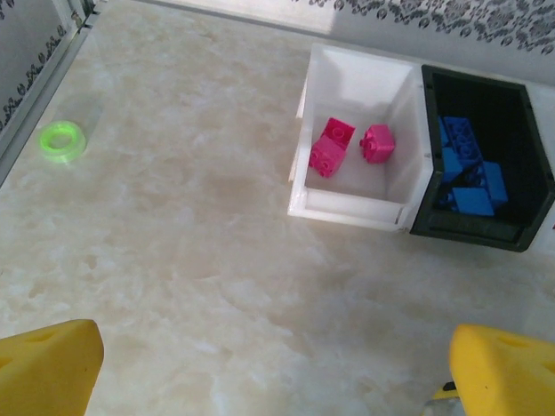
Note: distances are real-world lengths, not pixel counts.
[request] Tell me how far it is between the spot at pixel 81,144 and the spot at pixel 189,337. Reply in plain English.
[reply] That's roughly 23 cm.
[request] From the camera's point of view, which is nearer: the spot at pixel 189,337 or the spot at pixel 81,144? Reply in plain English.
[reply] It's the spot at pixel 189,337.
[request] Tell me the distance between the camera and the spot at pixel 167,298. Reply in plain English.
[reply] Looks like 31 cm.
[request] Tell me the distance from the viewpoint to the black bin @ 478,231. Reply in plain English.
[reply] Roughly 34 cm.
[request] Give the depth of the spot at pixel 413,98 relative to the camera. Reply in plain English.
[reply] The spot at pixel 413,98 sits about 36 cm away.
